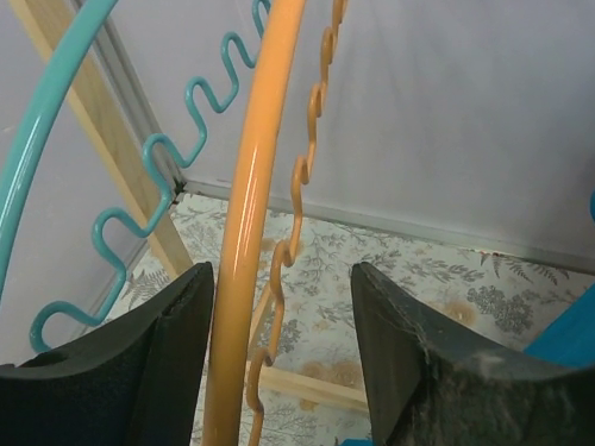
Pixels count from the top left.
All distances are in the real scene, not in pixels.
Question: distance from pixel (361, 188) to pixel (91, 364)? No need to be exact.
Answer: 67 centimeters.

Question: distance from pixel (406, 311) to pixel (301, 399)? No need to be exact.
Answer: 51 centimeters.

Question: distance from pixel (280, 377) to pixel (465, 46)? No need to be exact.
Answer: 42 centimeters.

Question: Determine whether pixel (301, 399) is located at a distance greater than 23 centimeters from the camera. Write 1 for yes and 0 for no.
Answer: 1

Question: Would you say pixel (406, 311) or pixel (280, 377) is farther from the camera?
Answer: Pixel (280, 377).

Question: does the camera sit more than 3 centimeters from pixel (91, 364)
Write 1 for yes and 0 for no.
Answer: 1

Question: Which is farther from the spot the photo was taken from, pixel (465, 46) or pixel (361, 188)?
Answer: Pixel (361, 188).

